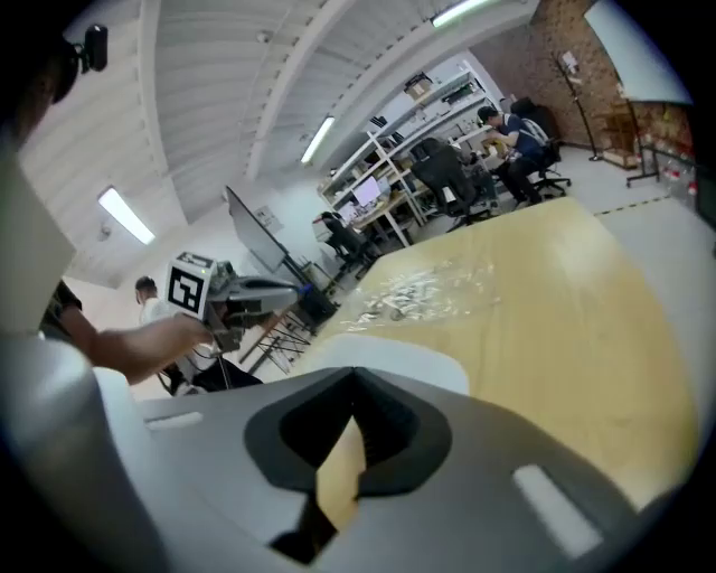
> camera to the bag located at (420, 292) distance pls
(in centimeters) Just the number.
33
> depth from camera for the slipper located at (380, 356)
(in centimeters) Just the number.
24
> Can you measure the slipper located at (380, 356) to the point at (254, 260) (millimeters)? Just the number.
2608
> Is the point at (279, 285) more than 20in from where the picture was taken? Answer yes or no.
No
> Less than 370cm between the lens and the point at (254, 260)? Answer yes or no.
Yes
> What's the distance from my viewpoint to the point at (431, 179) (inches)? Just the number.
60
